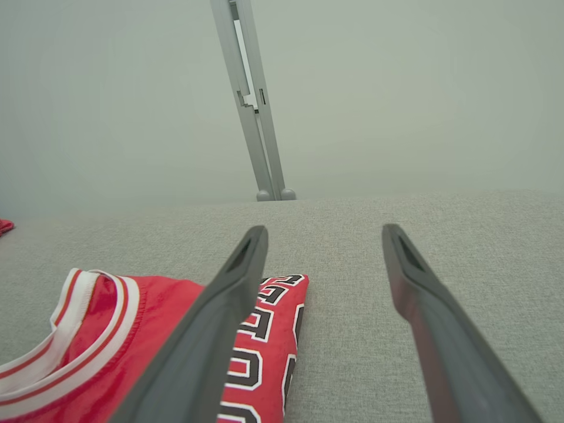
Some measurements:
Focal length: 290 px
depth reading for the spot at pixel 7,274 (inches) = 16.5
the spot at pixel 249,351 distance from lens (inches) = 7.9
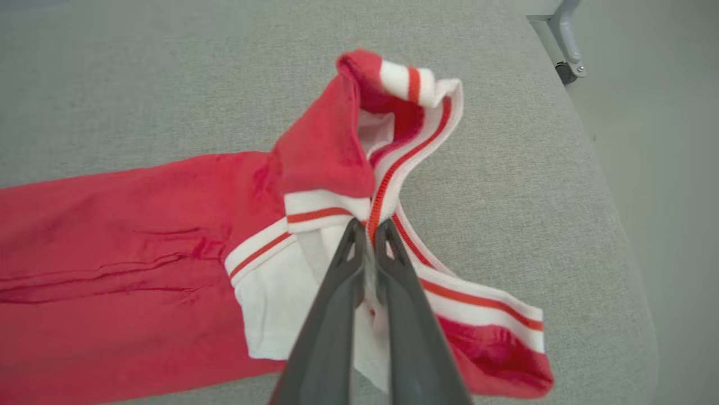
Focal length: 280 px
depth reading for the spot at pixel 542,195 (inches) = 9.2
the spot at pixel 488,171 distance from lens (inches) = 9.2
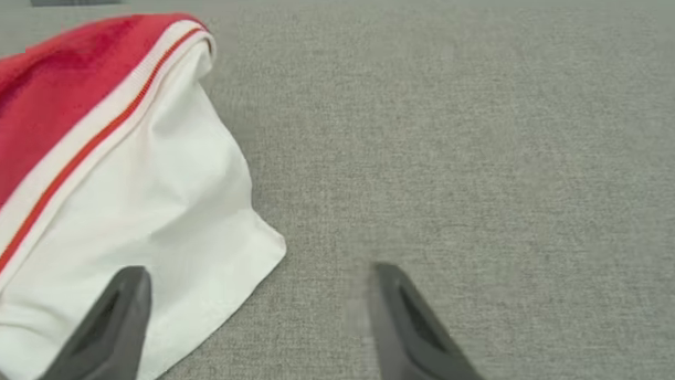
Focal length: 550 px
depth reading for the spot at pixel 390,84 (inches) = 12.0
the spot at pixel 39,118 distance from lens (inches) = 7.3
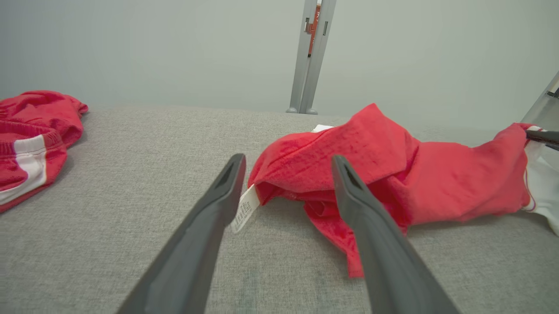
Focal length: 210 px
depth reading for the spot at pixel 286,227 (inches) = 7.2
the spot at pixel 421,151 distance from lens (inches) = 8.0
